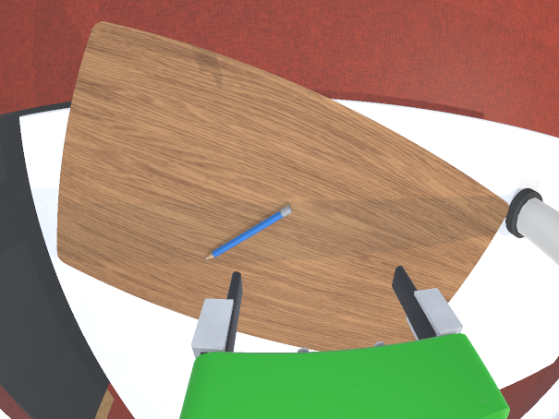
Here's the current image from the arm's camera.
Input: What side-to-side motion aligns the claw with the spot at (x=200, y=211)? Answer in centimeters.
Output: left: 12.9
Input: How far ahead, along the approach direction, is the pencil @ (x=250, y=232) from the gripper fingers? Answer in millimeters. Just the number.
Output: 181
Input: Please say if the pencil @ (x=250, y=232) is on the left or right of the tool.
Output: left
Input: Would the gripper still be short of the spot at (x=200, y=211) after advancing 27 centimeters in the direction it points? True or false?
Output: false
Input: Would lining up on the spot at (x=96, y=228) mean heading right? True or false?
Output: false
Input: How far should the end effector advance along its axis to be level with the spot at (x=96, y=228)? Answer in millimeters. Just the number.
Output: 183
